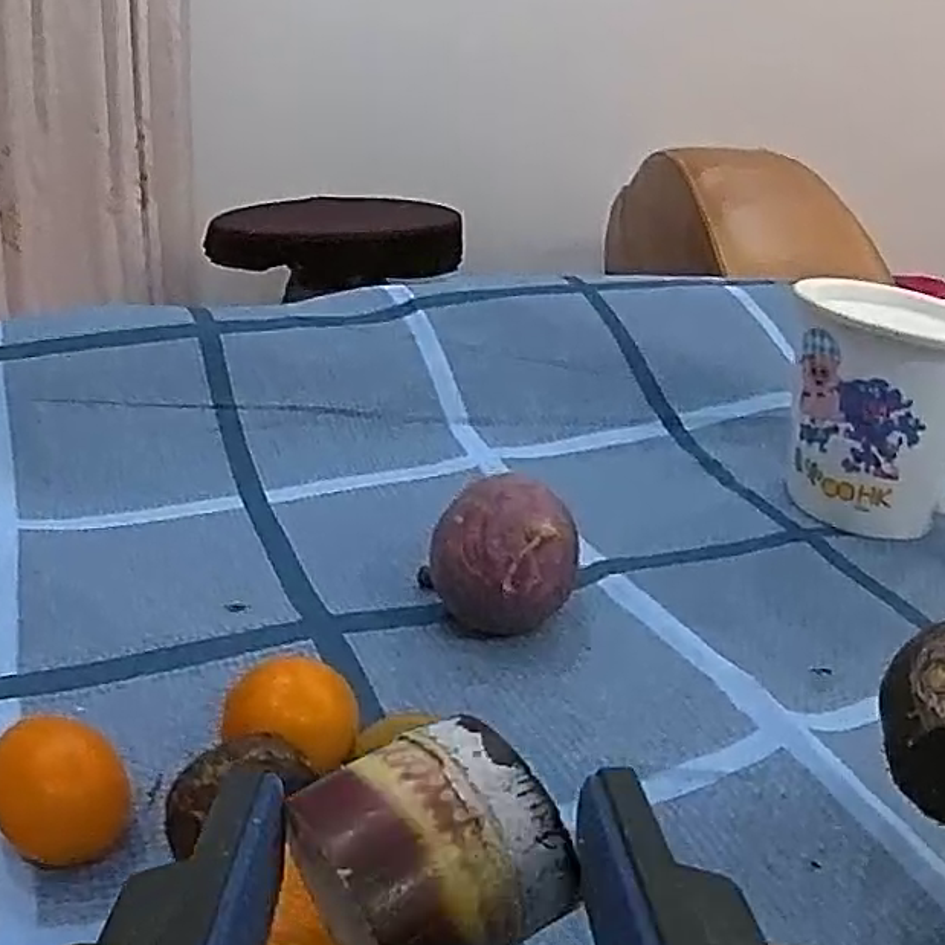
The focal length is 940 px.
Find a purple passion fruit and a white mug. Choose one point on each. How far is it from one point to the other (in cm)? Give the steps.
Purple passion fruit: pixel (499, 556), depth: about 28.3 cm
White mug: pixel (895, 414), depth: about 34.6 cm
Offset across the image: about 17.8 cm
Depth offset = 34.6 - 28.3 = 6.3 cm
Total distance = sqrt(offset across the image^2 + depth offset^2) = sqrt(17.8^2 + 6.3^2) = 18.9 cm
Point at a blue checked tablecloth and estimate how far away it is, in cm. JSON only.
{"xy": [110, 490], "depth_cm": 38.1}
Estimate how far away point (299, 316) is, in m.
0.456
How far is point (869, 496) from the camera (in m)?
0.369
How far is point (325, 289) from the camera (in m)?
2.125
